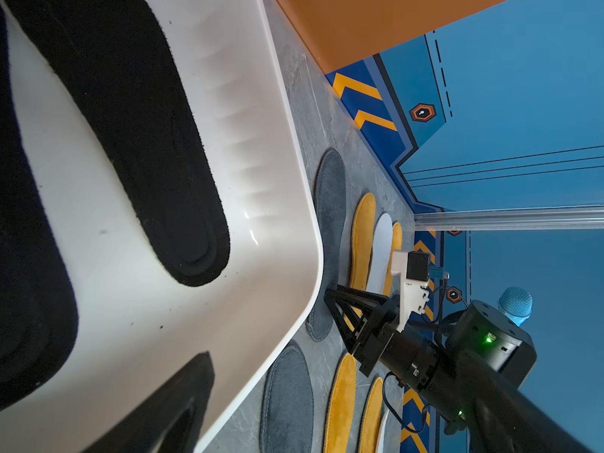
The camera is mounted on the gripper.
(1) How far does the black insole at x=102, y=44 sit to either side of the jaws?
A: 6 inches to the right B: 6 inches to the left
Solution: B
(2) What distance along the pointing axis separates the jaws from the black insole at x=102, y=44? Round it.
Solution: 5 inches
(3) Tool frame: the black insole at x=102, y=44's up/down offset from the tool axis?
A: 4 inches up B: 4 inches down
Solution: A
